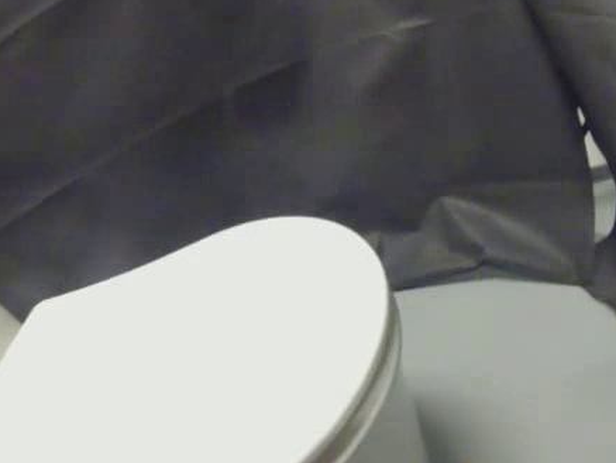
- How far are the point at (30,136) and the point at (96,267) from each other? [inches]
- around 15.2 inches
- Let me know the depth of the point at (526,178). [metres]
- around 0.794 metres
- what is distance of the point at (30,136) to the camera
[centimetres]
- around 79.4 centimetres
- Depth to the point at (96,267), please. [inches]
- around 38.6 inches
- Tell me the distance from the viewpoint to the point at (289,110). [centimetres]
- around 84.9 centimetres
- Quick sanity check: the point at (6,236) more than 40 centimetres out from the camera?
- yes
